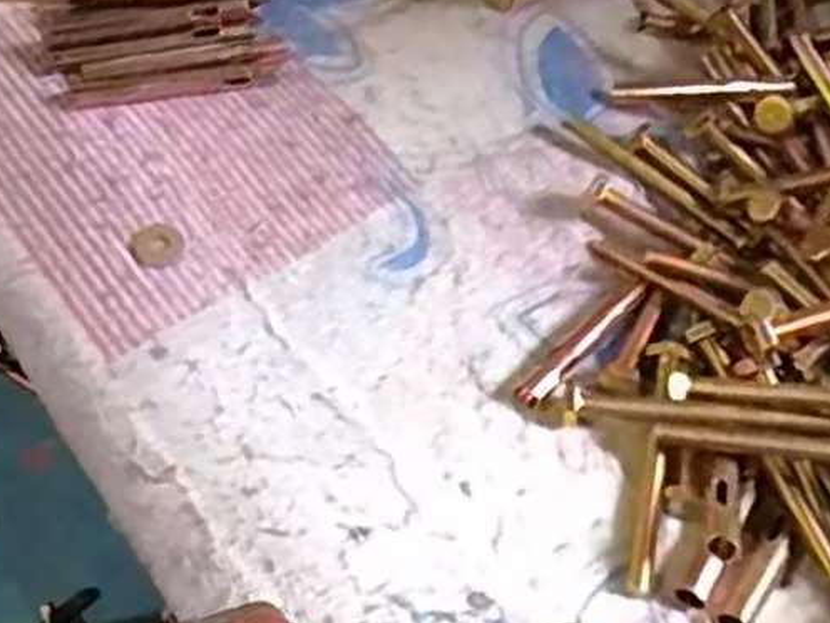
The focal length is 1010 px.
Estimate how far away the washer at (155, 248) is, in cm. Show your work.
Opposite edges: (127, 245), (184, 245)
Actual span ~ 2.5 cm
Apparent span = 184 - 127 = 57 px
Depth = focal length * actual span / apparent span = 1010 * 2.5 / 57 = 44.3 cm
